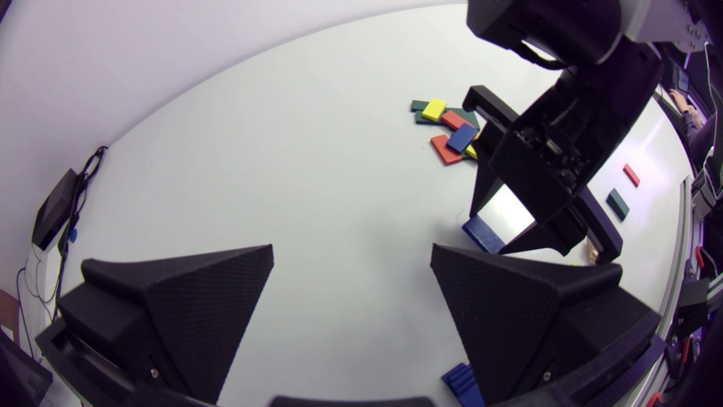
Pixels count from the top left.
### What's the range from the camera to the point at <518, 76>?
37.5 cm.

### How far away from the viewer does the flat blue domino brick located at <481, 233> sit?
20.7 cm.

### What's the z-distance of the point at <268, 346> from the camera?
18.6 cm.

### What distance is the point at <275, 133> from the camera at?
34.2 cm.

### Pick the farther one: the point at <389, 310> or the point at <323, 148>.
The point at <323, 148>.

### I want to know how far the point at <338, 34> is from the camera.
53.3 cm.

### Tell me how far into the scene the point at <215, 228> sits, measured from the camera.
26.4 cm.

